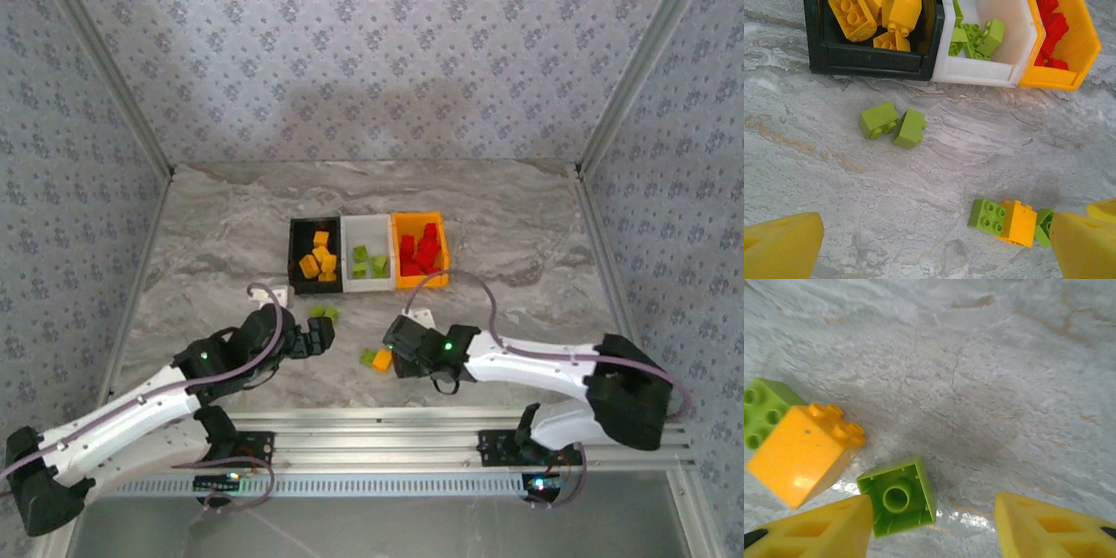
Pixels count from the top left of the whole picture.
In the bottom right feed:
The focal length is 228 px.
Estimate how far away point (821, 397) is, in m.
0.13
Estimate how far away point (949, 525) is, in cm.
13.2
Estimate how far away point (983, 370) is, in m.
0.13
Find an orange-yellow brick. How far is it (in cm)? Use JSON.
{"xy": [801, 453], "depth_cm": 10.3}
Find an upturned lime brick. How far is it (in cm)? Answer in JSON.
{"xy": [898, 495], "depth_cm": 12.1}
